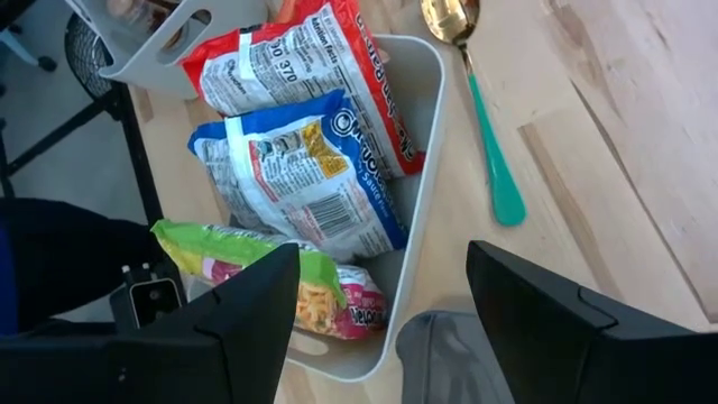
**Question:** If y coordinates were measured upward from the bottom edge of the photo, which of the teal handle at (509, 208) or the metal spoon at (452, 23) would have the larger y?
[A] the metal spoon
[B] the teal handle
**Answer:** [A]

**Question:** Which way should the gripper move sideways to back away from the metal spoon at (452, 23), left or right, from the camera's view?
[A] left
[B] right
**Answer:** [A]

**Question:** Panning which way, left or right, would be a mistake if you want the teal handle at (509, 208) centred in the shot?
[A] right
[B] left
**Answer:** [B]

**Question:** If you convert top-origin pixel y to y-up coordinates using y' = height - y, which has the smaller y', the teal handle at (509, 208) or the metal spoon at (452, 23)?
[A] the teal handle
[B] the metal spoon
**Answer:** [A]

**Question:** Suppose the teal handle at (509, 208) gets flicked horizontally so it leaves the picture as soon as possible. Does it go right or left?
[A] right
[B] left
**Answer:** [A]

